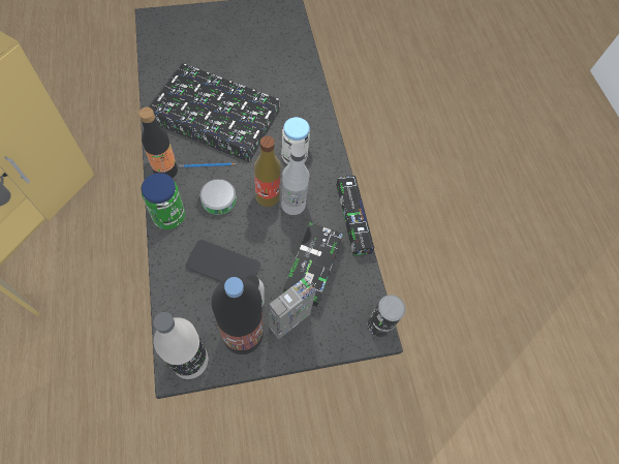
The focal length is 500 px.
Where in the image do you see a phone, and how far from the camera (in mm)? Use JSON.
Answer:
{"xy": [220, 263], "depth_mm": 1145}

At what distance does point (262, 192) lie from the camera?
3.823 feet

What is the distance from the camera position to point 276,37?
4.831ft

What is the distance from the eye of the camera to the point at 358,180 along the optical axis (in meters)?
2.185

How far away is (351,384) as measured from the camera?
1.817 meters

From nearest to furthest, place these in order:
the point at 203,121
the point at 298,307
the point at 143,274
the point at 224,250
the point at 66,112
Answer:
the point at 298,307
the point at 224,250
the point at 203,121
the point at 143,274
the point at 66,112

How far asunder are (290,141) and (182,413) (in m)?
1.075

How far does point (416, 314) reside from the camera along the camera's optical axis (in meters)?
1.945

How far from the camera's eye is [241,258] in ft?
3.782

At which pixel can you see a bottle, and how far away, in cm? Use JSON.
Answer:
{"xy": [180, 345], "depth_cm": 85.4}

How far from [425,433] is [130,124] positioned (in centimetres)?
174.8

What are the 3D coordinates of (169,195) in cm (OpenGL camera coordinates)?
(-30.1, 7.8, -106.3)

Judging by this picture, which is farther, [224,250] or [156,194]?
[224,250]

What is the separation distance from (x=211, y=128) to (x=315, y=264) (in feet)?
1.450

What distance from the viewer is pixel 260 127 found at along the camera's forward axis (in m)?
1.261

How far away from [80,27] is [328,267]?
2127mm

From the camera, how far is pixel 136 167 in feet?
6.994

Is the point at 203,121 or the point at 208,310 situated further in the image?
the point at 203,121

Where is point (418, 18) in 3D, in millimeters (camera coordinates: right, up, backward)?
(584, 1154, -2652)
